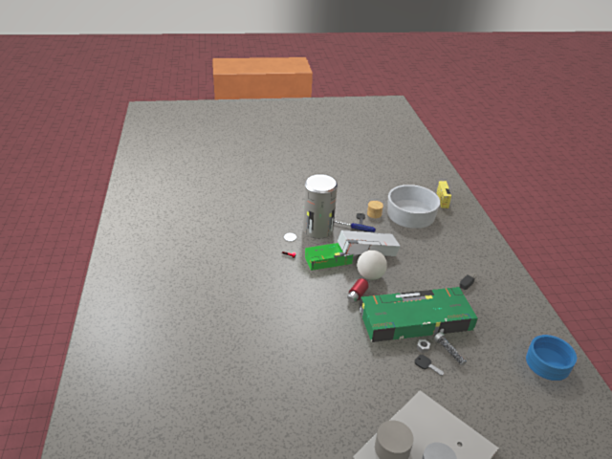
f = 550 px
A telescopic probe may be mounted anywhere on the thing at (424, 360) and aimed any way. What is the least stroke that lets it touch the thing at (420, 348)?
0.3 in
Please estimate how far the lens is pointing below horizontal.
37°
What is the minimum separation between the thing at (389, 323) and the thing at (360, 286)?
0.4 in
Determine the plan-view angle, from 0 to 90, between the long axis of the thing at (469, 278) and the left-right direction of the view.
48°
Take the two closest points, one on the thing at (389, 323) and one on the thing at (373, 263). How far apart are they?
2.2 in
